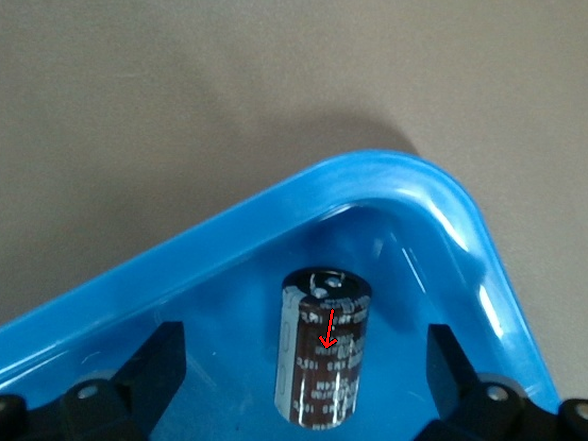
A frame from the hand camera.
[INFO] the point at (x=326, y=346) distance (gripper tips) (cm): 4.1
